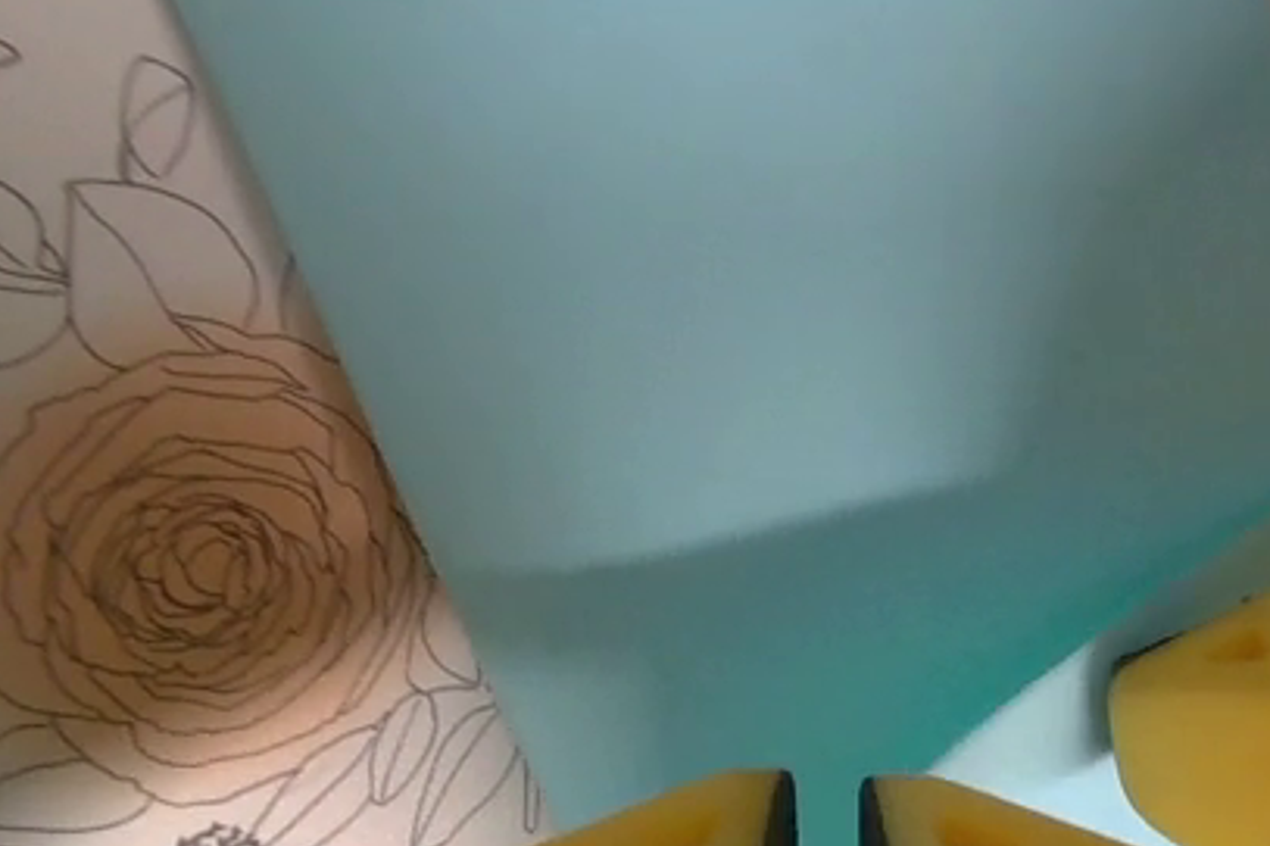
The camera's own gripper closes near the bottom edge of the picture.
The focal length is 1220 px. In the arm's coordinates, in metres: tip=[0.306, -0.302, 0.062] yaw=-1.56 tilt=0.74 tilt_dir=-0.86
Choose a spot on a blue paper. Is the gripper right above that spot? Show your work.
Blue paper: at (737, 39)
Where the gripper would land: (669, 745)
Offset right in the picture ≈ 0.001 m
Offset up in the picture ≈ 0.064 m
Picture right, in the arm's axes = (cos(yaw), sin(yaw)) = (cos(-1.56), sin(-1.56)) = (0.011, -1.000)
Picture up, in the arm's axes = (-sin(yaw), cos(yaw)) = (1.000, 0.011)
Move = offset right × picture right + offset up × picture up = 0.001 × (0.011, -1.000) + 0.064 × (1.000, 0.011) = (0.064, 0.000) m
Goal = tip + move = (0.306, -0.302) + (0.064, 0.000) = (0.370, -0.302) m
Length of the move = √(0.064² + 0.000²) = 0.064 m
Lined up (within 0.02 m)? 0.064 ≥ 0.02, so no
